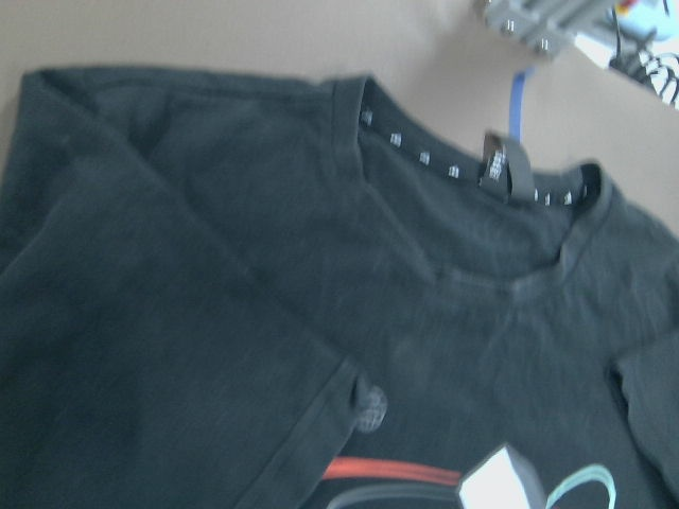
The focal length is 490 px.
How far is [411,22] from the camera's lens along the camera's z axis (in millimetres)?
316

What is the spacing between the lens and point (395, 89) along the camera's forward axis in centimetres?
29.6

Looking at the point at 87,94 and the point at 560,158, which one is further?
the point at 560,158

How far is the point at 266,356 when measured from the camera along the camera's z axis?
8.54 inches

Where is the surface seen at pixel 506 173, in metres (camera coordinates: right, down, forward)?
(0.101, -0.051, 0.298)

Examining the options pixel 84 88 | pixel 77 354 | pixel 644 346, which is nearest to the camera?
pixel 77 354

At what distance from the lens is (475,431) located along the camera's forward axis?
25.3 centimetres

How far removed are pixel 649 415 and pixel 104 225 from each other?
333 mm

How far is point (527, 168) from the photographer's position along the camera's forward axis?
30.3 cm

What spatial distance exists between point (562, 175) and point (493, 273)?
0.102m

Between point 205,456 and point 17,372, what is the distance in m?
0.075

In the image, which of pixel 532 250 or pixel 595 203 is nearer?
pixel 532 250

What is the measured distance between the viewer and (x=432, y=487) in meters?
0.235

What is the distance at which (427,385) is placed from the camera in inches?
9.78

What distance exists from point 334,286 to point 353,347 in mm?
31

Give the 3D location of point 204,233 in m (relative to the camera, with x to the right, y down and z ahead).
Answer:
(-0.061, -0.011, 0.222)

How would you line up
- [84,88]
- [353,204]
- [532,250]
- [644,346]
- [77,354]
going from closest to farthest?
[77,354] → [84,88] → [353,204] → [532,250] → [644,346]

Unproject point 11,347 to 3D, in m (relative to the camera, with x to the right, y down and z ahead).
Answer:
(-0.120, 0.033, 0.179)

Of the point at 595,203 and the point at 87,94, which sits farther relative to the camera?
the point at 595,203

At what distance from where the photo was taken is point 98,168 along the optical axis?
8.05 inches

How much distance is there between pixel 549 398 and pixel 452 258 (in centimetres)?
9.7

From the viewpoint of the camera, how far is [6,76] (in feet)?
0.675

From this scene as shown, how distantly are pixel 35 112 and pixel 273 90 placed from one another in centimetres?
10.7
